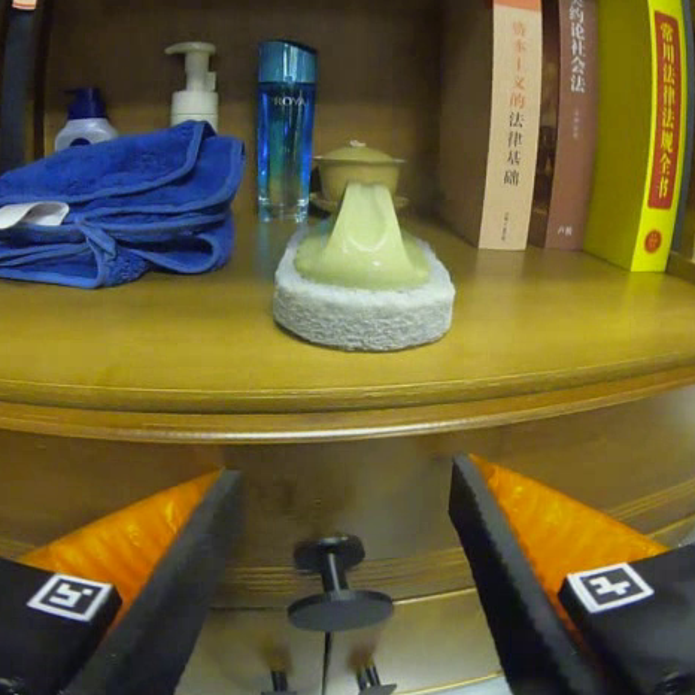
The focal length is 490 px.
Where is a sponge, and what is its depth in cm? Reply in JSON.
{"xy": [384, 321], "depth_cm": 18.0}
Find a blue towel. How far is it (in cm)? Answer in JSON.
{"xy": [145, 187], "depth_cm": 25.2}
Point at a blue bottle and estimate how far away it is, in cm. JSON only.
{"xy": [284, 123], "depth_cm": 41.3}
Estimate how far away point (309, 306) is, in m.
0.186
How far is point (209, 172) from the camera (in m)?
0.295
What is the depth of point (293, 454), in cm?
14.4
